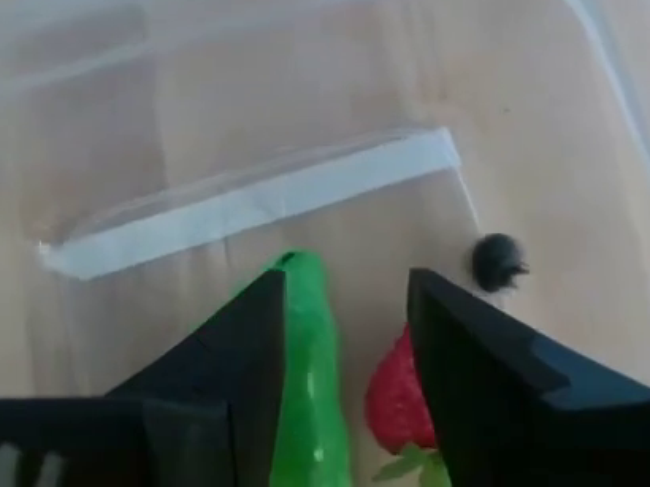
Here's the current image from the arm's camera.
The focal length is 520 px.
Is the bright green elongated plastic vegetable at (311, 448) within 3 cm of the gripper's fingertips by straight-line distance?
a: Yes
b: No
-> b: No
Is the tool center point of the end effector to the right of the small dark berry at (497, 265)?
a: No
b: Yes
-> a: No
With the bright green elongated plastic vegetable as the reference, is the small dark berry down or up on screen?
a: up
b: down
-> a: up
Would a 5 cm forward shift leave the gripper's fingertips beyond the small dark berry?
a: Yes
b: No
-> a: Yes
